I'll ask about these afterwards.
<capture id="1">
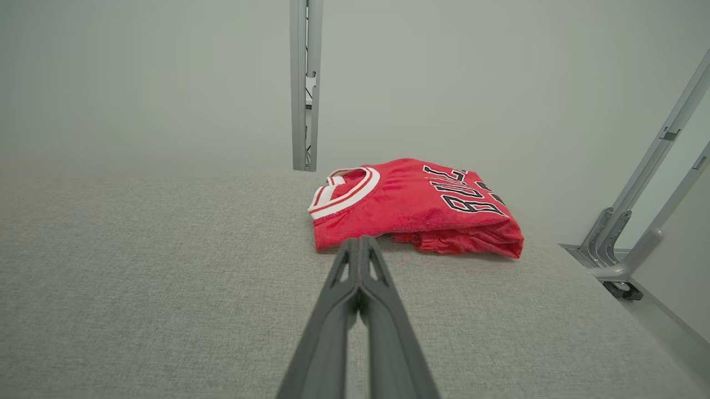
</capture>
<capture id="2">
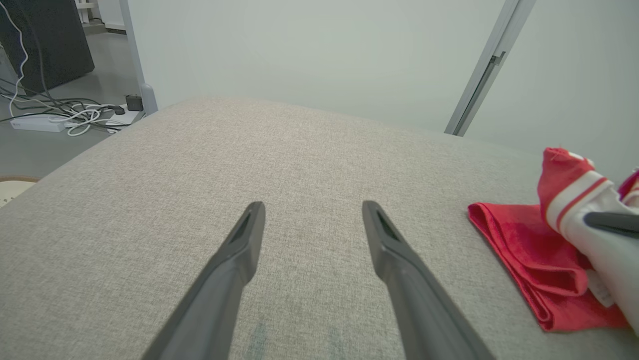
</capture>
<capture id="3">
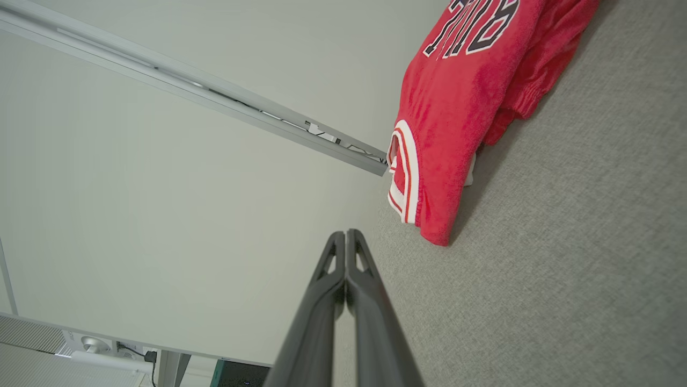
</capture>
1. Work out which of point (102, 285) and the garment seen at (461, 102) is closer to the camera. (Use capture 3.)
the garment seen at (461, 102)
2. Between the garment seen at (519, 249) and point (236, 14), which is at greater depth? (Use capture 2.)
point (236, 14)
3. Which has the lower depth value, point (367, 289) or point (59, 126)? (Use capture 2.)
point (367, 289)
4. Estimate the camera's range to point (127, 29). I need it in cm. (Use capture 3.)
51 cm
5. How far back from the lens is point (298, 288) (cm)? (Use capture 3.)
94 cm
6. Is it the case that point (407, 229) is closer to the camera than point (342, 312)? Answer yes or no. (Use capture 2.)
no
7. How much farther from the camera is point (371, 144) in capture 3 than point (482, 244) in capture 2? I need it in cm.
51 cm
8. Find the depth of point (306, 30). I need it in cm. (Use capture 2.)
66 cm
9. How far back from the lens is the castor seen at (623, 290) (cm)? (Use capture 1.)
83 cm
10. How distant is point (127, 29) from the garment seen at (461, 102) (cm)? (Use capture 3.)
67 cm
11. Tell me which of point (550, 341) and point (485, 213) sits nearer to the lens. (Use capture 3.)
point (550, 341)
